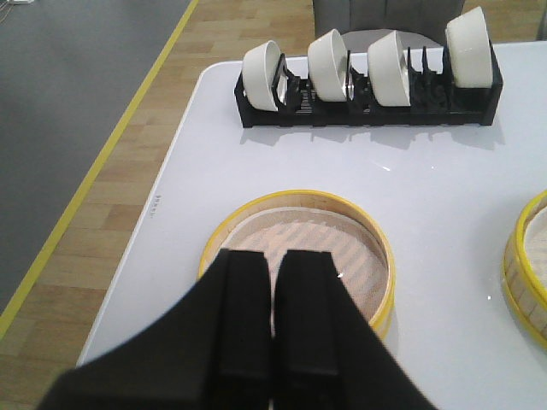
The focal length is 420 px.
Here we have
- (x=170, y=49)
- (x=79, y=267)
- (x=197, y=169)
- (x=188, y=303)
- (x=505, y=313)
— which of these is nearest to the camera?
(x=188, y=303)

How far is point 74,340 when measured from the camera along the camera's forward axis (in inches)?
56.84

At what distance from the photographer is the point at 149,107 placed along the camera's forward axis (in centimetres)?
230.3

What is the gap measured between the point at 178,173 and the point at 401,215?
356 mm

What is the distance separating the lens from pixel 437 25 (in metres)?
1.30

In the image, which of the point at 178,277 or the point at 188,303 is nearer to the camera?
the point at 188,303

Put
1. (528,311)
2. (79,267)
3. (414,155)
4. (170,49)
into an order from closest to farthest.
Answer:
(528,311) → (414,155) → (79,267) → (170,49)

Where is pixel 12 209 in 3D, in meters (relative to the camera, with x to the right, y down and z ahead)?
(-0.997, 0.090, 1.610)

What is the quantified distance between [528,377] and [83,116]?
202.5 cm

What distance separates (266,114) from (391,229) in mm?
299

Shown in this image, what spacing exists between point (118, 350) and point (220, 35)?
284.4cm

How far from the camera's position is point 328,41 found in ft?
2.17

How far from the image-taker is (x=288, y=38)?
8.408ft

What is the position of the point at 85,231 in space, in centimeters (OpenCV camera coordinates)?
(-79.2, 18.9, 176.7)

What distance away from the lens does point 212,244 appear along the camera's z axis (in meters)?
0.51

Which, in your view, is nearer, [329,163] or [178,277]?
[178,277]

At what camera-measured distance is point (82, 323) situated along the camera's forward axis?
148.2 centimetres

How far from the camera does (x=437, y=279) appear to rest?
50.3cm

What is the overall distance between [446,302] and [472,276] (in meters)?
0.05

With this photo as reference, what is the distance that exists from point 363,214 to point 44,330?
55.98 inches

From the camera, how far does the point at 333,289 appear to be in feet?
0.32

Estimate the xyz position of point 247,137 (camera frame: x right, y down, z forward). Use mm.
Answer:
(-46, -85, 725)

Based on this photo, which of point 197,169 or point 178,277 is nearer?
point 178,277
